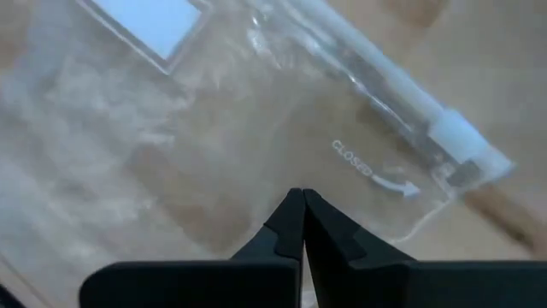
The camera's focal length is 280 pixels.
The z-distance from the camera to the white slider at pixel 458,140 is 88 millimeters.
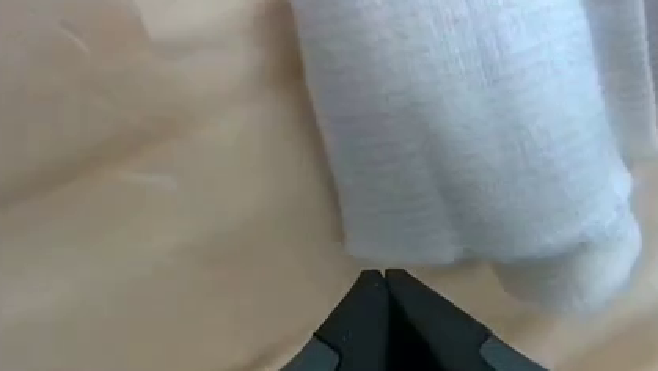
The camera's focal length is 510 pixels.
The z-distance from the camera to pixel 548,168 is 104 millimeters.
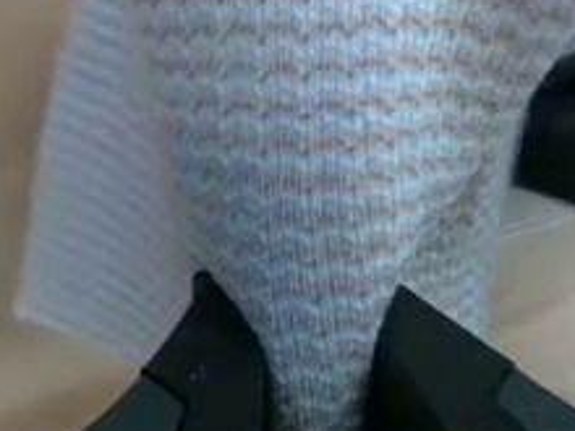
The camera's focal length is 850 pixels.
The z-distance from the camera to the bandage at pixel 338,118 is 85 millimeters.
